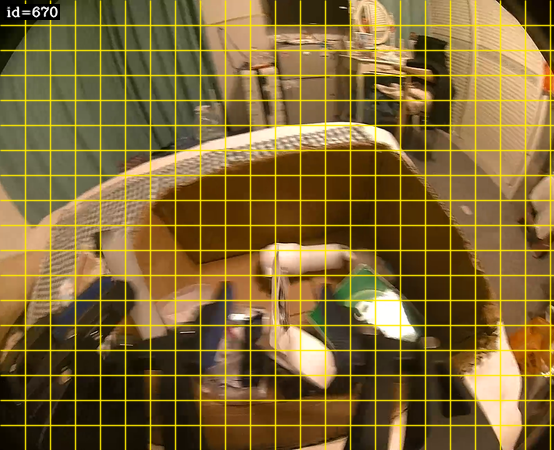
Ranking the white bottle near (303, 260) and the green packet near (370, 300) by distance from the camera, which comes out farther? white bottle
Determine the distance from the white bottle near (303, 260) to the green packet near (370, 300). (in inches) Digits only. 4.2
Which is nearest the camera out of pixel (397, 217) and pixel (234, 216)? pixel (397, 217)
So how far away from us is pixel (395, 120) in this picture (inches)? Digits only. 46.2
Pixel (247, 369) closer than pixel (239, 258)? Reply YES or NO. YES
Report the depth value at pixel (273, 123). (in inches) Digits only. 62.2
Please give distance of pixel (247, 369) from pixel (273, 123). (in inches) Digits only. 68.0
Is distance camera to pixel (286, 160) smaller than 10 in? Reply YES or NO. YES
